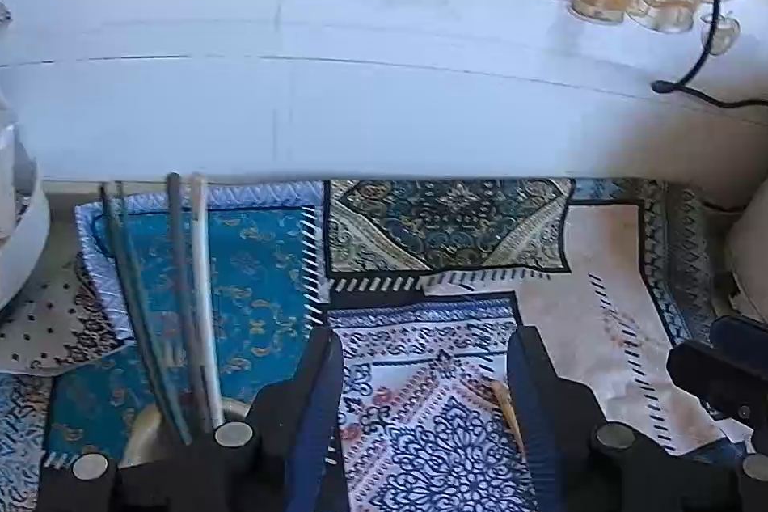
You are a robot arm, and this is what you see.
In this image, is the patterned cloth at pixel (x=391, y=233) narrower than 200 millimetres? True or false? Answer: true
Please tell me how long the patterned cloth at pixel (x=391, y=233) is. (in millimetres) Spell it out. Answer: two hundred thirty-nine millimetres
